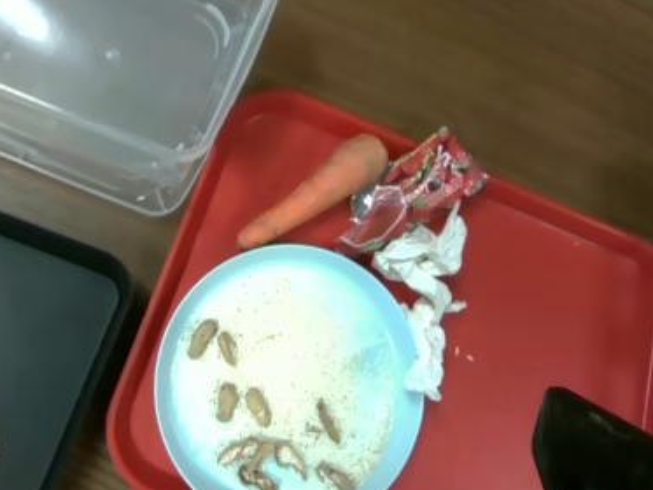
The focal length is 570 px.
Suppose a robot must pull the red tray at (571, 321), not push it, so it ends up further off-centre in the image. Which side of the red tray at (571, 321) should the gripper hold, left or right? right
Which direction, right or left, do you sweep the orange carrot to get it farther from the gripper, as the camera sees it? right
